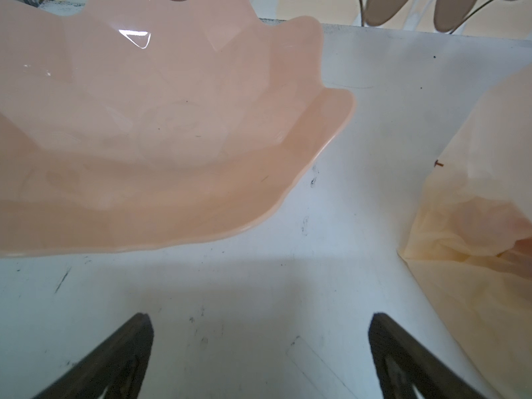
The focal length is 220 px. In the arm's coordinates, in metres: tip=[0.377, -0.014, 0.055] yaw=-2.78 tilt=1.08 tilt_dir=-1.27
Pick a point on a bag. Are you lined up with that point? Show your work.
Bag: at (514, 242)
Going straight down, the gripper lands at: (254, 334)
Offset right in the picture ≈ 0.156 m
Offset up in the picture ≈ 0.043 m
Picture right, in the arm's axes = (cos(yaw), sin(yaw)) = (cos(-2.78), sin(-2.78)) = (-0.935, -0.354)
Picture up, in the arm's axes = (-sin(yaw), cos(yaw)) = (0.354, -0.935)
Move = offset right · picture right + offset up · picture up = 0.156 · (-0.935, -0.354) + 0.043 · (0.354, -0.935) = (-0.131, -0.095) m
Target = tip + move = (0.377, -0.014) + (-0.131, -0.095) = (0.246, -0.109) m
Distance to move = √((-0.131)² + (-0.095)²) = 0.162 m
Lined up (within 0.02 m)? 0.162 ≥ 0.02, so no
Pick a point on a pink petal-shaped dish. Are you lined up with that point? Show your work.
Pink petal-shaped dish: at (137, 131)
Going straight down, the gripper lands at: (254, 334)
Offset right in the picture ≈ -0.102 m
Offset up in the picture ≈ 0.139 m
Picture right, in the arm's axes = (cos(yaw), sin(yaw)) = (cos(-2.78), sin(-2.78)) = (-0.935, -0.354)
Picture up, in the arm's axes = (-sin(yaw), cos(yaw)) = (0.354, -0.935)
Move = offset right · picture right + offset up · picture up = -0.102 · (-0.935, -0.354) + 0.139 · (0.354, -0.935) = (0.145, -0.094) m
Target = tip + move = (0.377, -0.014) + (0.145, -0.094) = (0.522, -0.108) m
Distance to move = √(0.145² + (-0.094)²) = 0.173 m
Lined up (within 0.02 m)? 0.173 ≥ 0.02, so no
